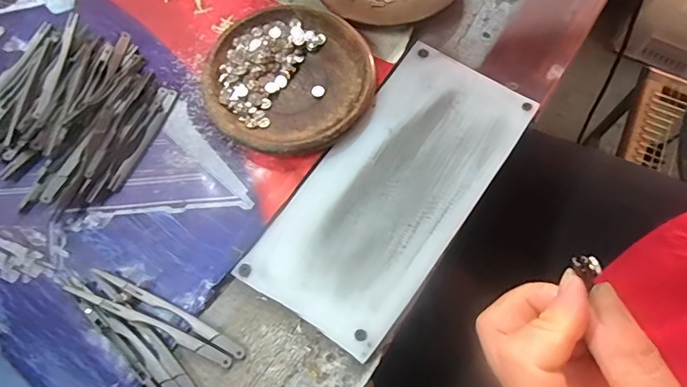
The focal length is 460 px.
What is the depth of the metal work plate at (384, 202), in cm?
28.7
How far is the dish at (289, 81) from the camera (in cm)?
31.4
